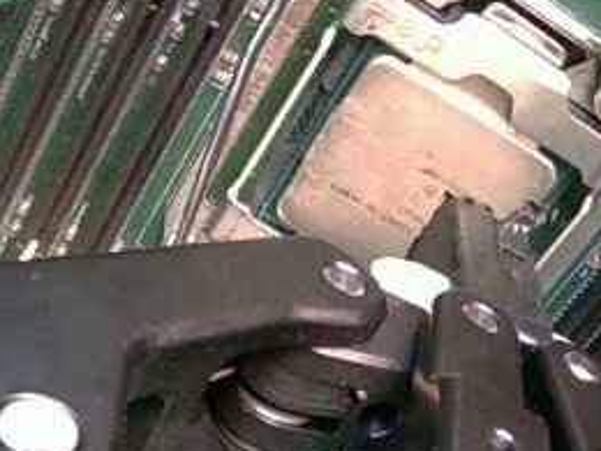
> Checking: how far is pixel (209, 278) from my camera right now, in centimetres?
about 9.8 centimeters
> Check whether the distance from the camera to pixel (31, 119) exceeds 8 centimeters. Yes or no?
yes
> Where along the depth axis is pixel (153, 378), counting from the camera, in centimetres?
about 8.8 centimeters
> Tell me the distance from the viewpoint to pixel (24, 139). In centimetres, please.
about 18.0 centimeters
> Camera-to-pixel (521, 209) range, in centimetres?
about 17.4 centimeters
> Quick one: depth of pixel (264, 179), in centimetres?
about 18.3 centimeters
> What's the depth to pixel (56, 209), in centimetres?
about 18.6 centimeters
